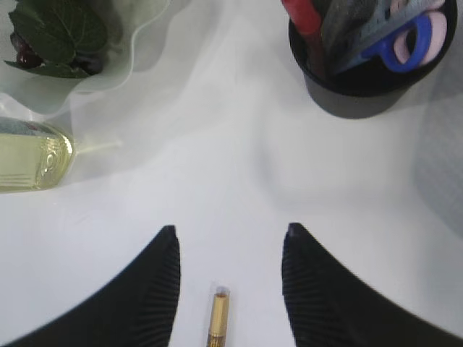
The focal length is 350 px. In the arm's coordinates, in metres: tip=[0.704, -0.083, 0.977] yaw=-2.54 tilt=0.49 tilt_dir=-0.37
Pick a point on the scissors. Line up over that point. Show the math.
Scissors: pixel (430, 24)
Where the gripper would land: (286, 183)
Offset right in the image ≈ 0.079 m
Offset up in the image ≈ 0.088 m
Image right, in the arm's axes = (cos(yaw), sin(yaw)) = (cos(-2.54), sin(-2.54)) = (-0.824, -0.566)
Image up, in the arm's axes = (-sin(yaw), cos(yaw)) = (0.566, -0.824)
Move = offset right * image right + offset up * image up = 0.079 * (-0.824, -0.566) + 0.088 * (0.566, -0.824) = (-0.015, -0.117) m
Target = tip + move = (0.704, -0.083) + (-0.015, -0.117) = (0.689, -0.200) m
Length of the move = sqrt((-0.015)^2 + (-0.117)^2) = 0.118 m
Lined up to begin with (within 0.02 m)? 0.118 >= 0.02, so no
